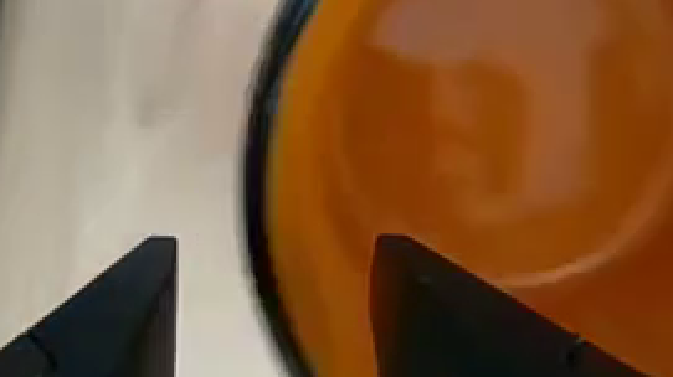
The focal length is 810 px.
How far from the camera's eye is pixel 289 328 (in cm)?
11.5

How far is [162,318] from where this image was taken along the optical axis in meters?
0.081

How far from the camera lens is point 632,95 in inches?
6.90

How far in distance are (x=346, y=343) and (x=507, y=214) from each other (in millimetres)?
70

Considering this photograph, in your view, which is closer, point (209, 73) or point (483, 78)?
point (483, 78)

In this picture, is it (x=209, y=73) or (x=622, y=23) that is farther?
(x=209, y=73)

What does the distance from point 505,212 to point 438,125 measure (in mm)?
24

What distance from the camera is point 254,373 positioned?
0.215 metres

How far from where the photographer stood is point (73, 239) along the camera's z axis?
0.204 metres

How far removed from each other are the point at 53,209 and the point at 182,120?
0.042 m

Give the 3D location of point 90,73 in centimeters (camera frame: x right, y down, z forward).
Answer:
(-6.2, -2.9, 19.5)

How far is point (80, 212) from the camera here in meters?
0.203

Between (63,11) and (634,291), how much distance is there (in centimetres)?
14.4

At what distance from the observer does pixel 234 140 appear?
20.0 centimetres

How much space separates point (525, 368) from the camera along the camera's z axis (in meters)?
0.074

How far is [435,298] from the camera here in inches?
3.47

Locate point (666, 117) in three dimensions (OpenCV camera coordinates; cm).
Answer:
(6.6, -1.5, 17.6)

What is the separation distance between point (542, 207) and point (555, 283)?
1.7 centimetres

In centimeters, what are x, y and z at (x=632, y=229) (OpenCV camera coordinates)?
(6.0, 0.8, 18.1)

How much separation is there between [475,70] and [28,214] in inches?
4.62
